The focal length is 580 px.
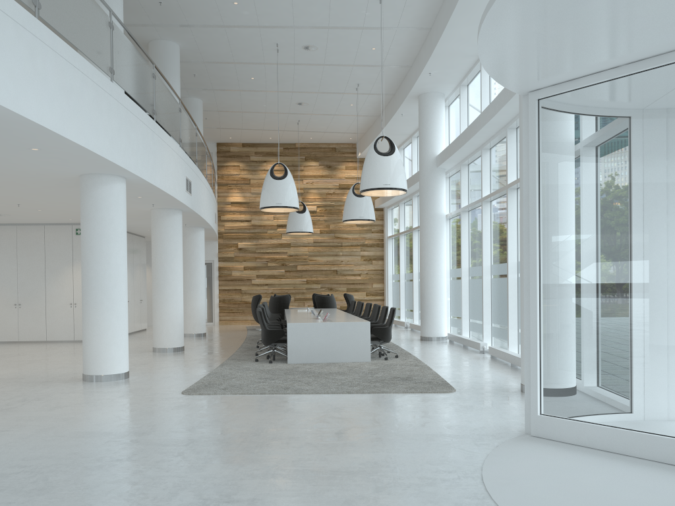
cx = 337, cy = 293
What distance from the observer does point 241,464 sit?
4.57 m

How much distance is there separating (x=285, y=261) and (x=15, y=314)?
9.28m

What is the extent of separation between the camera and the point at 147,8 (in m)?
11.1

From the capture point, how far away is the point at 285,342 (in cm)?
1062

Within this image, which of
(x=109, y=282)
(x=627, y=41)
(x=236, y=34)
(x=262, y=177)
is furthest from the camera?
(x=262, y=177)

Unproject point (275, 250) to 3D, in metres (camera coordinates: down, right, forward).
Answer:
(-1.58, -2.28, 21.63)

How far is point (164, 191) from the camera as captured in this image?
407 inches

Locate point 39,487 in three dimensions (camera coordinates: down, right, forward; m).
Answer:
(1.36, -2.08, 4.09)

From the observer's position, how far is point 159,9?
36.6 feet

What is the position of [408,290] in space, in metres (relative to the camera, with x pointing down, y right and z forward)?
(-0.09, 2.39, 19.68)

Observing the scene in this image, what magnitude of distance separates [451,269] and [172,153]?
25.2 feet

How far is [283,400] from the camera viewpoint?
23.5 ft

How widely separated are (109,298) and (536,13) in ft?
23.3

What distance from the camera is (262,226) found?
70.7 feet

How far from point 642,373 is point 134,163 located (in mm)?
7302

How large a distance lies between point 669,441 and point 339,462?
2.52m

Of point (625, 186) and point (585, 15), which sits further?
point (625, 186)

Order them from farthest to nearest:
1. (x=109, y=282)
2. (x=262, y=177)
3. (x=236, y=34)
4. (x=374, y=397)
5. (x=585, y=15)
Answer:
(x=262, y=177) → (x=236, y=34) → (x=109, y=282) → (x=374, y=397) → (x=585, y=15)

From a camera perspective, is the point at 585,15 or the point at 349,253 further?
the point at 349,253

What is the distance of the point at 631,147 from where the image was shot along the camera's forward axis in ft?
15.3

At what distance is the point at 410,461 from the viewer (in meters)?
4.61

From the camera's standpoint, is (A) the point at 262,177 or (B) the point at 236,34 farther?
(A) the point at 262,177

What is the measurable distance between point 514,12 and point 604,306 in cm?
245
